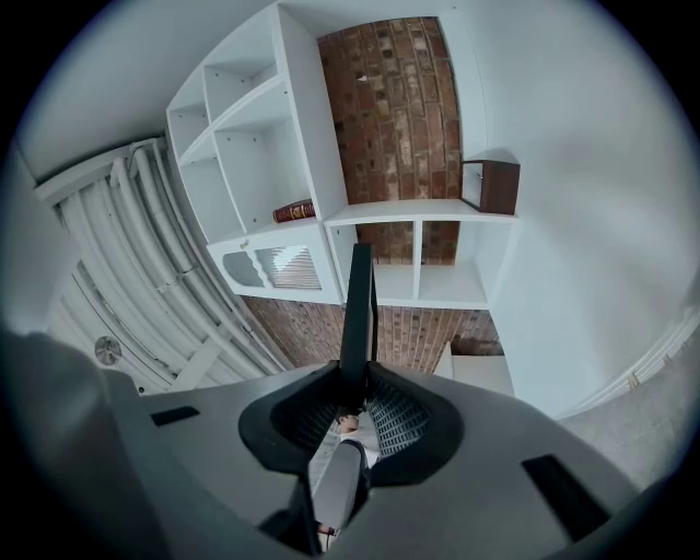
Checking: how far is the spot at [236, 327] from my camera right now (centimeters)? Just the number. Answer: 136.0
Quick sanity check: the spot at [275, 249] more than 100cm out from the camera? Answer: no
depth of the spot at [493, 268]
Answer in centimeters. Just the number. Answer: 40.4
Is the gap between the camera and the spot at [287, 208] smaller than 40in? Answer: yes
